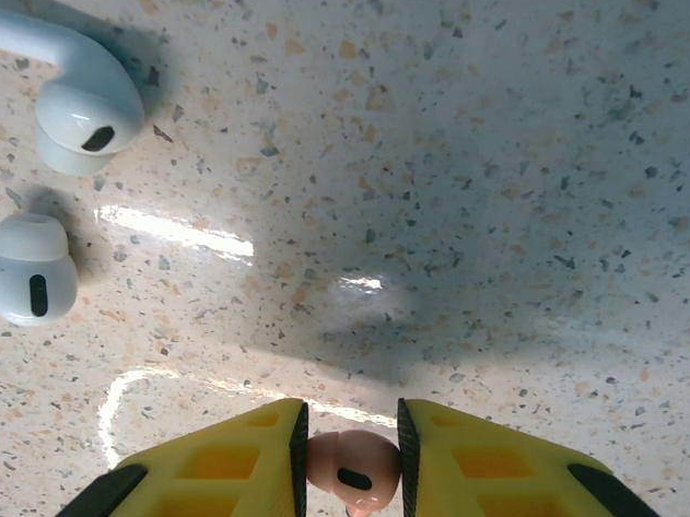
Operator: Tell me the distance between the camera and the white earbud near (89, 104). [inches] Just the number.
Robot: 2.6
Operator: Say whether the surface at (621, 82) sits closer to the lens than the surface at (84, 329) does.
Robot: Yes
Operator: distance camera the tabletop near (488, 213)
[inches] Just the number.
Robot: 3.4
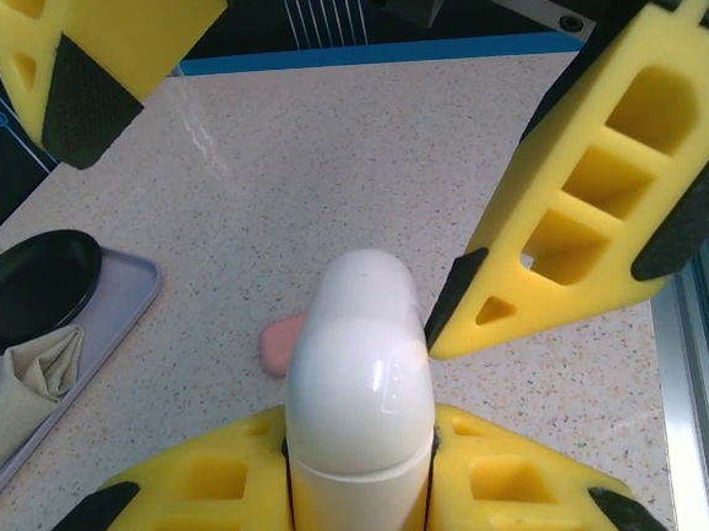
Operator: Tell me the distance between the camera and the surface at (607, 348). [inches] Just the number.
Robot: 12.8
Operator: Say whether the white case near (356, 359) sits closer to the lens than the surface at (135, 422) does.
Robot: Yes
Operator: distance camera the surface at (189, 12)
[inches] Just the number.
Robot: 4.3
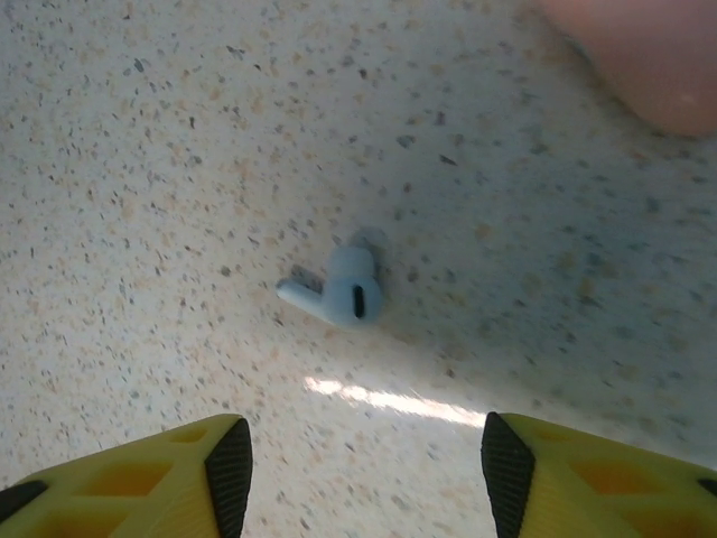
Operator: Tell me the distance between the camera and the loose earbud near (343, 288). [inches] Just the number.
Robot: 4.3
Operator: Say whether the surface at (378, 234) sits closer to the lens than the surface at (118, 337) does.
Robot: Yes
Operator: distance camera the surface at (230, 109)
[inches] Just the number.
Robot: 5.2
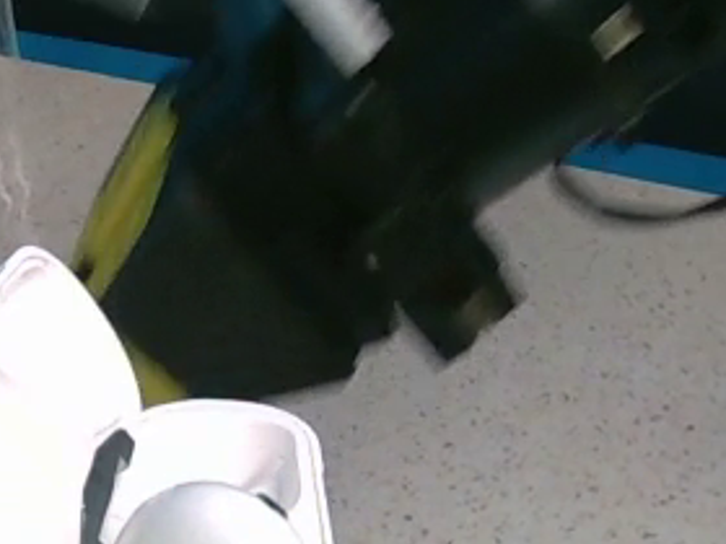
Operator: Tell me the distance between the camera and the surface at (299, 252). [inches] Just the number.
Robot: 7.9
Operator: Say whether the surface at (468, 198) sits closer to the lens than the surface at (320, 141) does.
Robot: No
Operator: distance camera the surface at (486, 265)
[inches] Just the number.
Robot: 7.6
